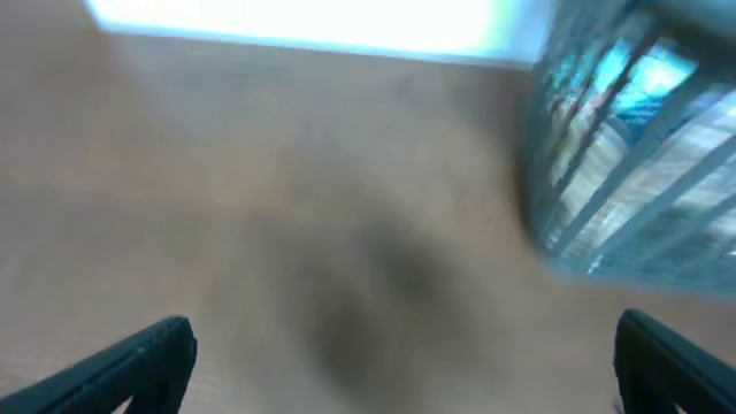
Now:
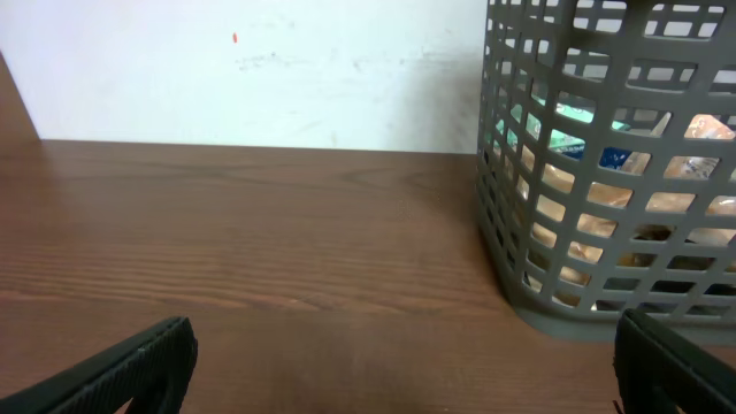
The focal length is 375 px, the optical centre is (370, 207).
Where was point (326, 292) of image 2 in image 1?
[380, 216]
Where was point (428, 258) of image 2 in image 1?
[468, 186]
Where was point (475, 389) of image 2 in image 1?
[491, 306]
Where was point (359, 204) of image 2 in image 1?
[409, 122]
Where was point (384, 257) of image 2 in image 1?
[430, 183]
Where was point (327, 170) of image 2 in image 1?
[379, 79]
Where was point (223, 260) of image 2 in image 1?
[293, 179]
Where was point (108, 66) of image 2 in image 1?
out of view
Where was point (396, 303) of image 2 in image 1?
[437, 229]
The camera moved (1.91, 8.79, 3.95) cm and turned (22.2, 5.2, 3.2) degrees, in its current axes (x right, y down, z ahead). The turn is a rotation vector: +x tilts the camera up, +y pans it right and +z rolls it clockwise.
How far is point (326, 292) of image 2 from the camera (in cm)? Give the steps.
In image 1: (380, 216)
Lens distortion: small
With the camera's turn undone = (380, 216) rotated by (-22.2, -5.2, -3.2) degrees = (350, 371)
Disparity in y = 371 - 292 = 79 px
Pixels from centre = 371 - 207 = 164 px
Depth = (focal length * move down - pixels from centre * move ahead) / disparity = (375 * 8.79 - 164 * 3.95) / 79 = (3296.25 - 647.8) / 79 = 2648.45 / 79 = 33.5 cm
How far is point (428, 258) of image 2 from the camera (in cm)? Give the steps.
In image 1: (468, 186)
Lens distortion: small
With the camera's turn undone = (468, 186) rotated by (-22.2, -5.2, -3.2) degrees = (439, 330)
Disparity in y = 330 - 258 = 72 px
Pixels from centre = 330 - 207 = 123 px
Depth = (focal length * move down - pixels from centre * move ahead) / disparity = (375 * 8.79 - 123 * 3.95) / 72 = (3296.25 - 485.85) / 72 = 2810.4 / 72 = 39.0 cm
